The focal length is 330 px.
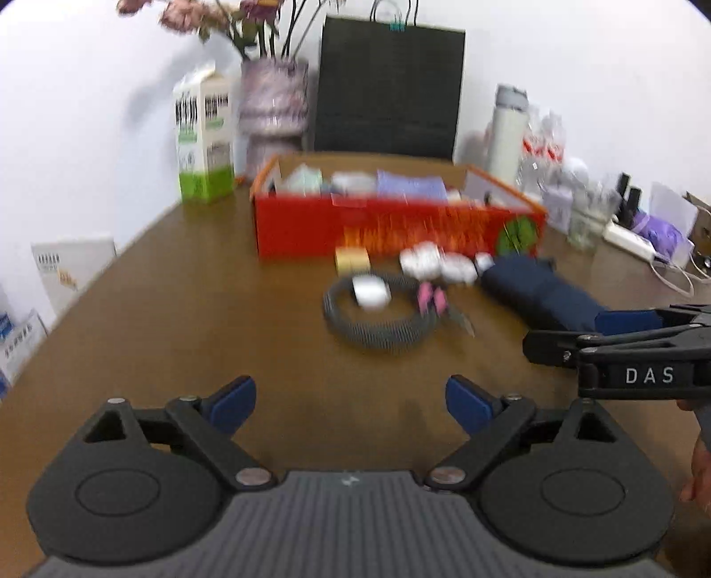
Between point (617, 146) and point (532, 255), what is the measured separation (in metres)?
0.65

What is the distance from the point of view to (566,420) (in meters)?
0.07

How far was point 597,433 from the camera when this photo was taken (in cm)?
7.0

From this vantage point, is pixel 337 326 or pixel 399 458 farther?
pixel 337 326

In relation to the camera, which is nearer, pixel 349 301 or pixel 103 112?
pixel 349 301

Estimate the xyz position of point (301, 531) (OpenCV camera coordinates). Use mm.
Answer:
(-8, 38, 44)

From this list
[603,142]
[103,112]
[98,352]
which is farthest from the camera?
[603,142]

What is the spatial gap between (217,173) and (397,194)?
0.967ft

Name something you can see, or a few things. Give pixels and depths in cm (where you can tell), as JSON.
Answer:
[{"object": "white charger", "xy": [369, 291], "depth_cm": 27.1}, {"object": "grey coiled cable", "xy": [378, 327]}, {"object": "small yellow block", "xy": [353, 259], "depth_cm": 31.6}]

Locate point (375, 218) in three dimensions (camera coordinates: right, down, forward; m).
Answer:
(0.021, -0.076, 0.310)

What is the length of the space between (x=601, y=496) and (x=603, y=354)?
0.10m

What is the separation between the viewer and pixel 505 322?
266 millimetres

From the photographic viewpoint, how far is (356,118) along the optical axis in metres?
0.51

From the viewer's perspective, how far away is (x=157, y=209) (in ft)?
2.28

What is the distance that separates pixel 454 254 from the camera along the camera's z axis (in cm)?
34.3

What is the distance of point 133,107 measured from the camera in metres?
0.55

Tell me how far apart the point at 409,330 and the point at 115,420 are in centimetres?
20.0

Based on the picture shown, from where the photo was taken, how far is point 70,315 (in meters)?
0.23
